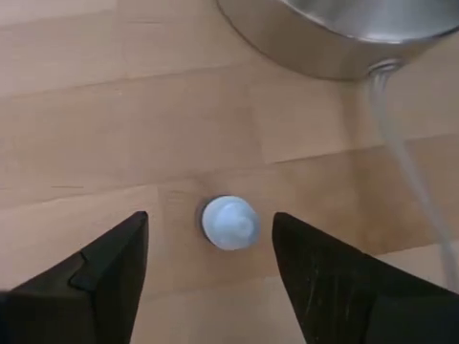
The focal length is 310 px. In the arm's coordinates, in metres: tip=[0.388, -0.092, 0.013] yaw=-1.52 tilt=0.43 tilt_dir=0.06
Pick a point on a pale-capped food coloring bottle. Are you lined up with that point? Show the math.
Pale-capped food coloring bottle: pixel (230, 223)
Where the gripper would land: (218, 225)
Error right in the picture ≈ 0.003 m
Error up in the picture ≈ 0.002 m
Picture right, in the arm's axes = (cos(yaw), sin(yaw)) = (cos(-1.52), sin(-1.52)) = (0.051, -0.999)
Picture up, in the arm's axes = (-sin(yaw), cos(yaw)) = (0.999, 0.051)
Move = error right · picture right + error up · picture up = 0.003 · (0.051, -0.999) + 0.002 · (0.999, 0.051) = (0.002, -0.003) m
New position = tip + move = (0.388, -0.092) + (0.002, -0.003) = (0.390, -0.095) m
Length of the move = √(0.002² + (-0.003)²) = 0.004 m
Lined up (within 0.02 m)? 0.004 < 0.02, so yes
